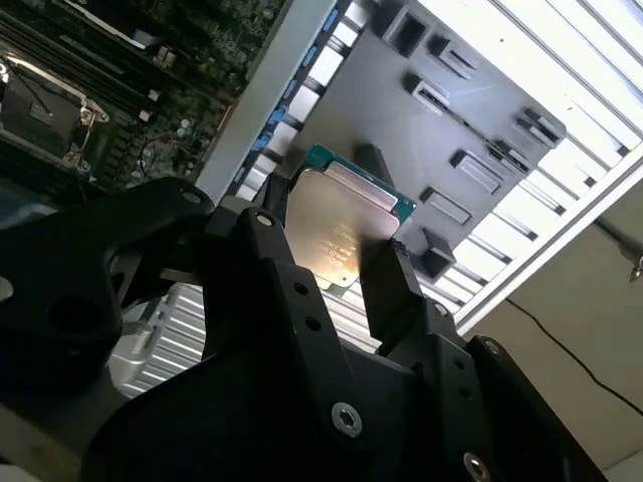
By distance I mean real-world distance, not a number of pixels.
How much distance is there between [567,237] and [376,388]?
0.465m

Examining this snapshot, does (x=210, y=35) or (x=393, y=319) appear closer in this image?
(x=393, y=319)

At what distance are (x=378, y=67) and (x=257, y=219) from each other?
29.3cm

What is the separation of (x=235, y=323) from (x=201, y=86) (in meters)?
0.308

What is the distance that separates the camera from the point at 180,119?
35.6 centimetres

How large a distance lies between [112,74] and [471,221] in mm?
375

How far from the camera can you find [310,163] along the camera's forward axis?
13.3cm

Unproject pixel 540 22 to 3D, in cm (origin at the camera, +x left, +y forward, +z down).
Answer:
(-19.2, 34.5, -19.1)

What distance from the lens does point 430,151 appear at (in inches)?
15.45

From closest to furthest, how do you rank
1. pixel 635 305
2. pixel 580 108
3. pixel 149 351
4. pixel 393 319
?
pixel 393 319
pixel 149 351
pixel 580 108
pixel 635 305

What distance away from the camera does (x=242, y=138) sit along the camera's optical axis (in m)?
0.215

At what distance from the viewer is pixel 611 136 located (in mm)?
395

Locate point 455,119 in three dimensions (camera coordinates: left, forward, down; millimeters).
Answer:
(-128, 377, -115)

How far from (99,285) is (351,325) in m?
0.473

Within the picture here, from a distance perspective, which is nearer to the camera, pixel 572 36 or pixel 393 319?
pixel 393 319

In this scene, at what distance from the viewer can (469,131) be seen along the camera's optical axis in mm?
382

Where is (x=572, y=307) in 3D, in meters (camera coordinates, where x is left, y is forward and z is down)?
(-1.000, 1.566, 0.269)

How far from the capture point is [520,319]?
5.248 feet

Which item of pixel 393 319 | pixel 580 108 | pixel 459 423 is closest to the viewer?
pixel 459 423

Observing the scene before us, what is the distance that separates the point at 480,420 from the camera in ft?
0.257

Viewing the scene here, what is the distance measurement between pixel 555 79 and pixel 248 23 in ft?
0.927

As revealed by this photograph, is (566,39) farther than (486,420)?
Yes

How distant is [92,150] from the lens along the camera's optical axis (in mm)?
369
